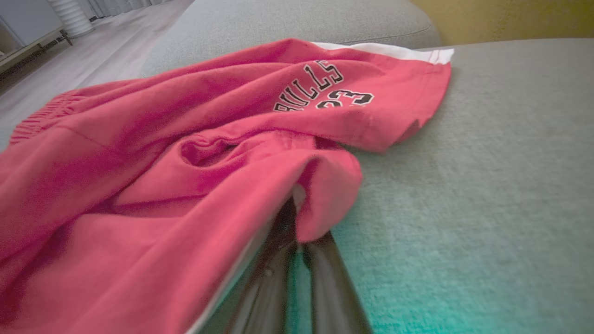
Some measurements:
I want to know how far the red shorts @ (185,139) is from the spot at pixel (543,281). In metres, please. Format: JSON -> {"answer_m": 0.16}
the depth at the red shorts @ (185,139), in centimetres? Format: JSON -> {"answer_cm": 12}
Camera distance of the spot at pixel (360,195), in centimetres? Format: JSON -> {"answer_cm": 11}
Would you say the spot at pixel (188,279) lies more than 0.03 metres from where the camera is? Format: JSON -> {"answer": true}
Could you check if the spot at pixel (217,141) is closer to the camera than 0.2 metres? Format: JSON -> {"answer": true}
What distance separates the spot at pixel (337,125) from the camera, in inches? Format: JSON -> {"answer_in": 4}
